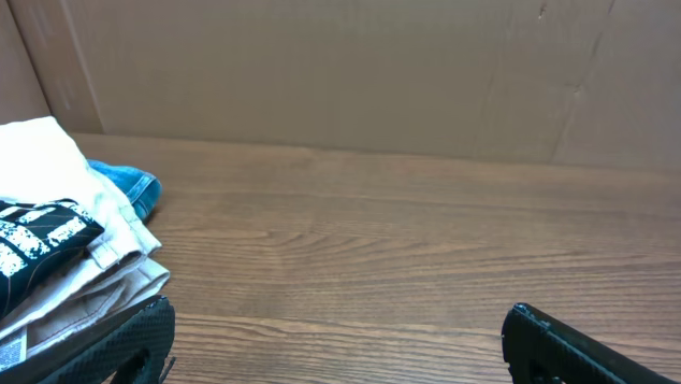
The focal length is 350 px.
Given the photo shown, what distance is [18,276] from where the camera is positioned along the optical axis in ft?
0.68

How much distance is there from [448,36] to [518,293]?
15.03 inches

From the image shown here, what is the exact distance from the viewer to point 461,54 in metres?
0.54

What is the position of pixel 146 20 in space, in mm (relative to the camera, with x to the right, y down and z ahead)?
(-295, -260, 527)

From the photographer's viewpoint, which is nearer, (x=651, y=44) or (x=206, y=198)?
(x=206, y=198)

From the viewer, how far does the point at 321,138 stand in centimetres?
61.5

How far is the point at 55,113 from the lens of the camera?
609mm

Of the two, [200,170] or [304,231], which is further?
[200,170]

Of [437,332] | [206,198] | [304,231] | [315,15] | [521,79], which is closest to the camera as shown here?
[437,332]

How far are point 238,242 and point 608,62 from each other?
60.9 cm

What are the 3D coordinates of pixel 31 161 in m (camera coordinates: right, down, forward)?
(-0.280, -0.027, 0.314)

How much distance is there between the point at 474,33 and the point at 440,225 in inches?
11.90

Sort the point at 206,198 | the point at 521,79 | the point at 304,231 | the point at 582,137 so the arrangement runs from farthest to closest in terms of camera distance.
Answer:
the point at 582,137 → the point at 521,79 → the point at 206,198 → the point at 304,231

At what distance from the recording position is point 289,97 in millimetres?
580

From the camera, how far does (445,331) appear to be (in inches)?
11.66

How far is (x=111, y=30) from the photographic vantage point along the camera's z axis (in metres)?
0.54

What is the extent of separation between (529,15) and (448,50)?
0.397 feet

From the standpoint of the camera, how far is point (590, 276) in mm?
368

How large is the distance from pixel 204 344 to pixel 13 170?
0.750ft

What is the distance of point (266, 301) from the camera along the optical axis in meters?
0.31

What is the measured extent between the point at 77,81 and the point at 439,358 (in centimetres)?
67.8

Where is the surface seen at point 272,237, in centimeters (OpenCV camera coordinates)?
(-7.7, 5.1, 39.5)

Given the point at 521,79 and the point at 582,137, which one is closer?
the point at 521,79
